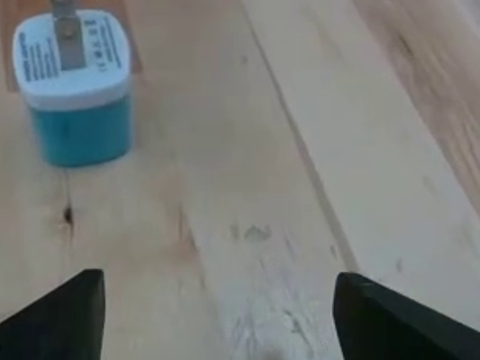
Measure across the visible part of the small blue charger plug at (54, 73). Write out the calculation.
Real size ≈ 3.0 cm
Endpoints: (13, 73), (131, 73)
Apparent size = 131 - 13 = 118 px
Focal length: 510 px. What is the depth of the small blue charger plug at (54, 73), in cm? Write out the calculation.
Depth = focal length × real size / apparent size = 510 × 3.0 / 118 = 13.0 cm
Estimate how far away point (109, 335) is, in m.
0.13
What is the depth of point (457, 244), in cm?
15.0
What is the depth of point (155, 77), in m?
0.17
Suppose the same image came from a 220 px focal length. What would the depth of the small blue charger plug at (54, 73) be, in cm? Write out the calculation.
Depth = focal length × real size / apparent size = 220 × 3.0 / 118 = 5.6 cm
